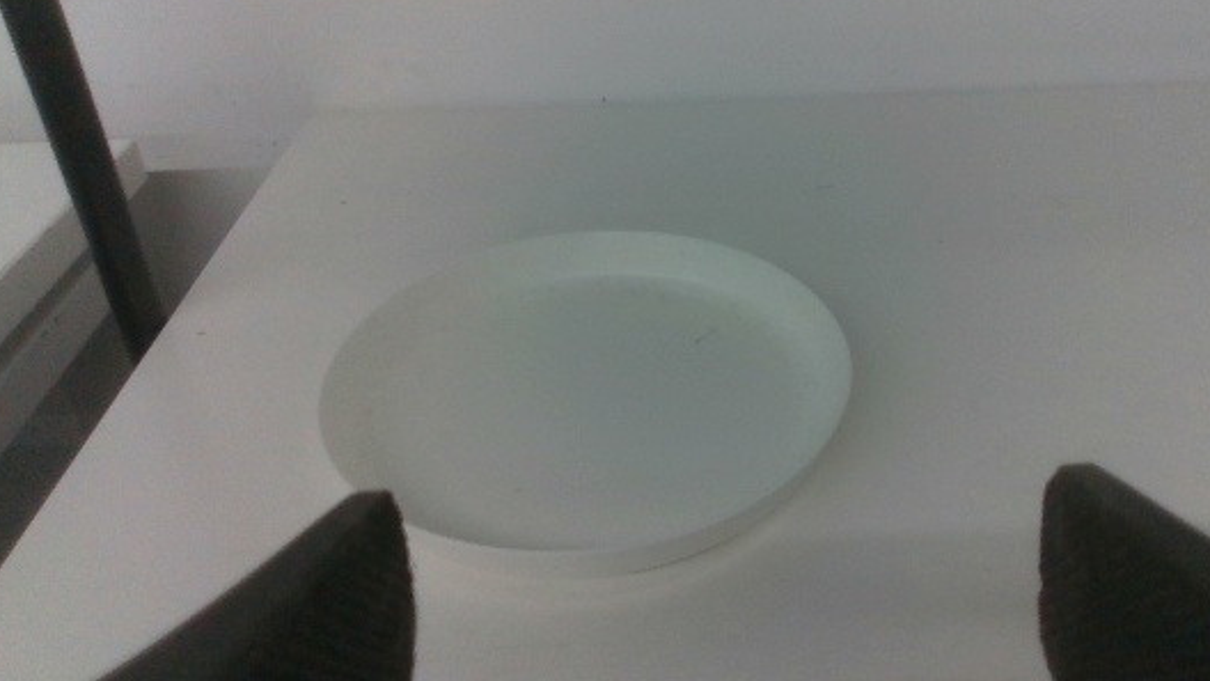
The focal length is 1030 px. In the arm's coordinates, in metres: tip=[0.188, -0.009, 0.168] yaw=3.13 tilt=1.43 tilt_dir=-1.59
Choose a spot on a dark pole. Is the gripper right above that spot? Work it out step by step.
Dark pole: pixel (67, 104)
Spot straight below the gripper: below the image
Offset right in the image ~ -0.247 m
Offset up in the image ~ 0.301 m
Image right, in the arm's axes = (cos(yaw), sin(yaw)) = (cos(3.13), sin(3.13)) = (-1.000, 0.012)
Image up, in the arm's axes = (-sin(yaw), cos(yaw)) = (-0.012, -1.000)
Move = offset right * image right + offset up * image up = -0.247 * (-1.000, 0.012) + 0.301 * (-0.012, -1.000) = (0.243, -0.304) m
Target = tip + move = (0.188, -0.009) + (0.243, -0.304) = (0.431, -0.313) m
Distance to move = sqrt(0.243**2 + (-0.304)**2) = 0.389 m
Lined up (within 0.02 m)? 0.389 >= 0.02, so no
